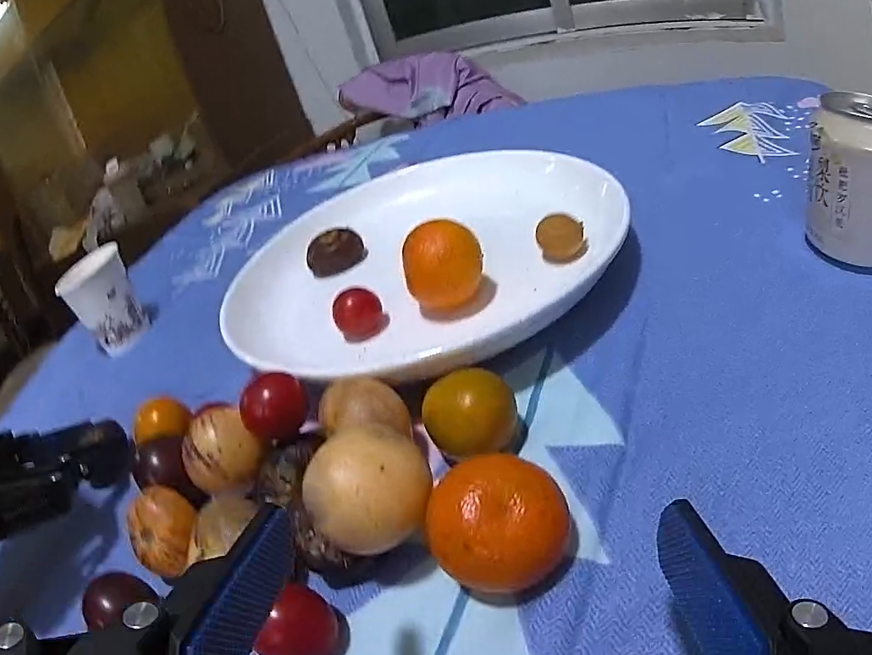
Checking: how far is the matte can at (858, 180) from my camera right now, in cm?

20.0 cm.

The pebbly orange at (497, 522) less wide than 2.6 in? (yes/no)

Yes.

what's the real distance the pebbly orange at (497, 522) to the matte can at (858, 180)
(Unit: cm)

23.9 cm.

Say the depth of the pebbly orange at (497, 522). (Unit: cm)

14.7 cm.

